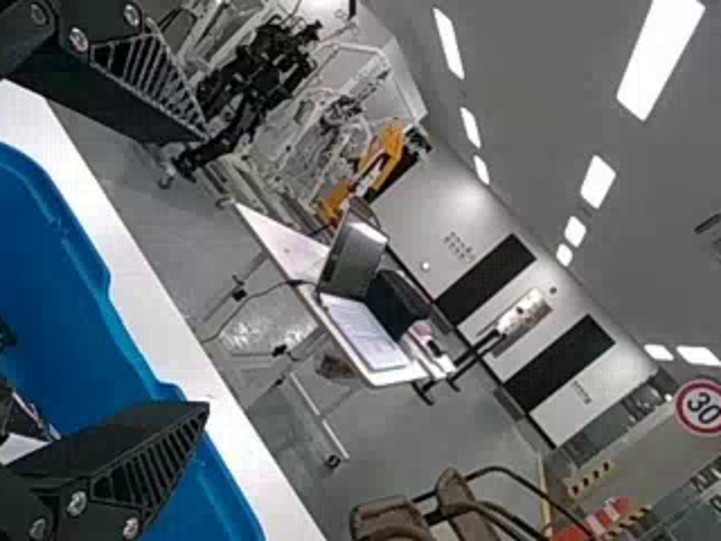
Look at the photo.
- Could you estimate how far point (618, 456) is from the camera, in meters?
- 6.923 m
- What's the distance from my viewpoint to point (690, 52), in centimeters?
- 258.3 cm
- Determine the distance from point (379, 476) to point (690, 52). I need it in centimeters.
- 285.8 cm
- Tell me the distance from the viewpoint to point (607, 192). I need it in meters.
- 5.005 m
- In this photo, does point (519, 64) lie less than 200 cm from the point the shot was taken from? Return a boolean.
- false
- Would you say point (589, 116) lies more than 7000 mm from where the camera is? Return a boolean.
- false
